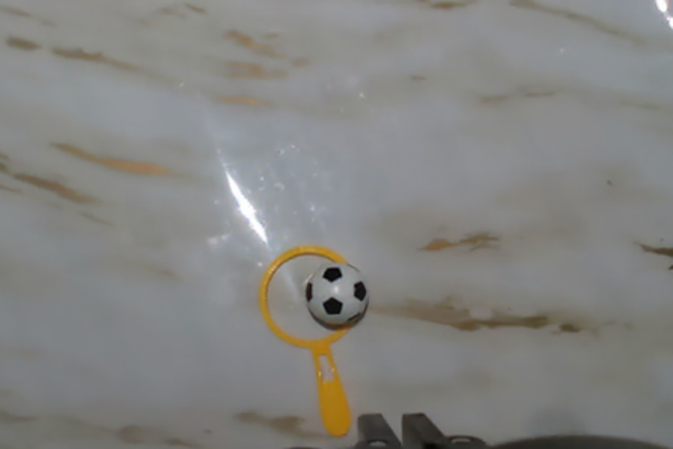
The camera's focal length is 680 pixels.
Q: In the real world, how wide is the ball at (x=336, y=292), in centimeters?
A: The width across the ball at (x=336, y=292) works out to 3.3 cm.
